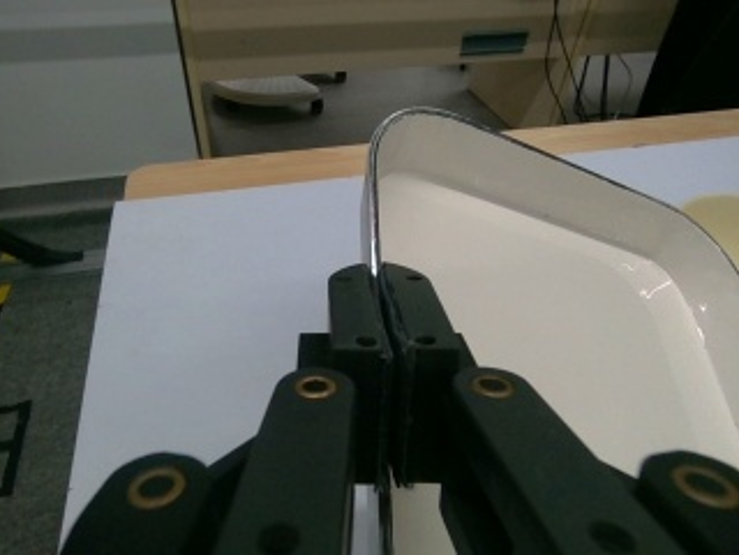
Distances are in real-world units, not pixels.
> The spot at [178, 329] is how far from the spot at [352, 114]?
The distance is about 1725 millimetres.
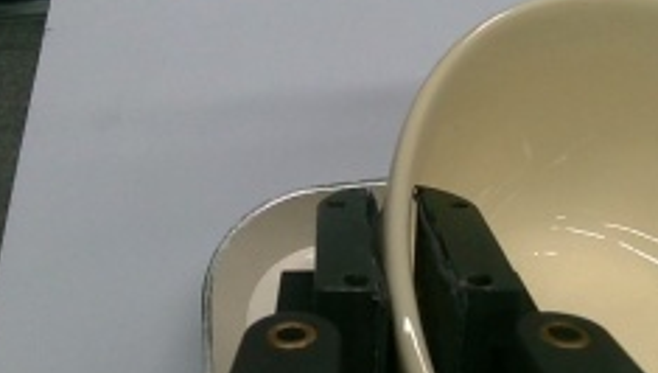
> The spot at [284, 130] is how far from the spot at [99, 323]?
The distance is about 80 millimetres.
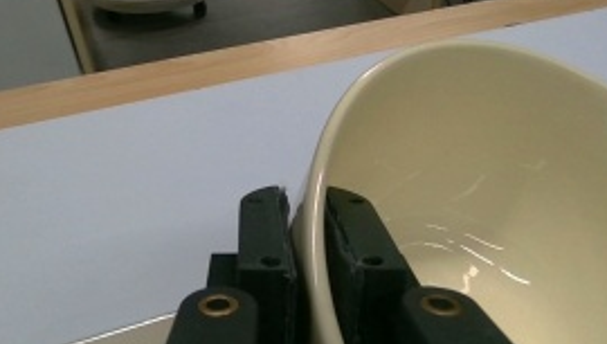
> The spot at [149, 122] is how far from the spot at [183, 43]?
The distance is about 1403 millimetres.
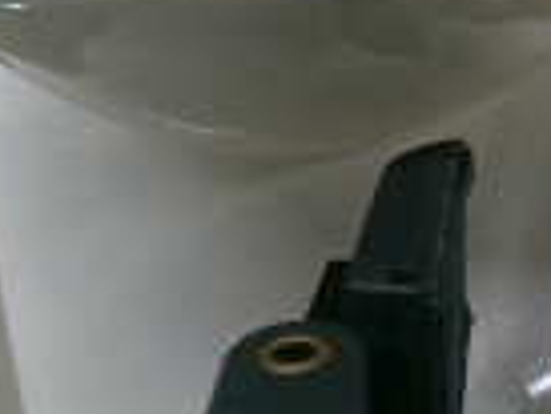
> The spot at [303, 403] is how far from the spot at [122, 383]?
The distance is about 74 millimetres.
